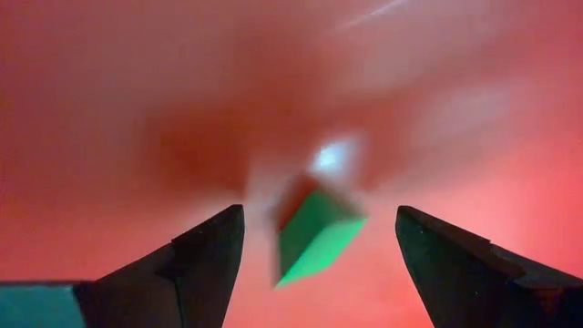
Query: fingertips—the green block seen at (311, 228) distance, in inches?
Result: 0.5in
